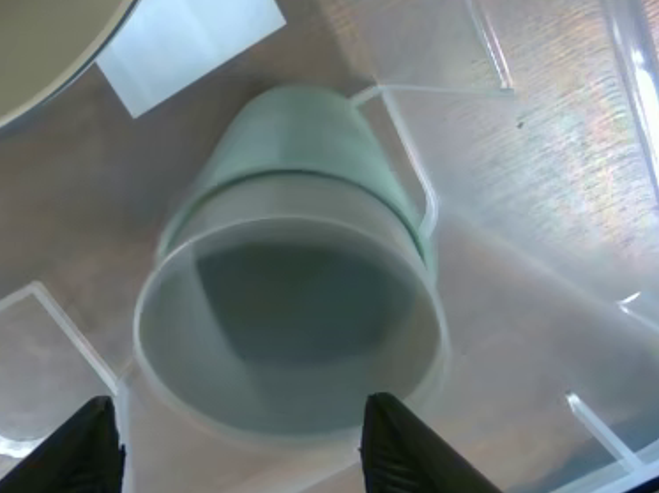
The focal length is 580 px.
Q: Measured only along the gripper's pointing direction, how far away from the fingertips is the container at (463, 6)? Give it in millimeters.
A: Approx. 181 mm.
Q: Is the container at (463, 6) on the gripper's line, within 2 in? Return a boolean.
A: False
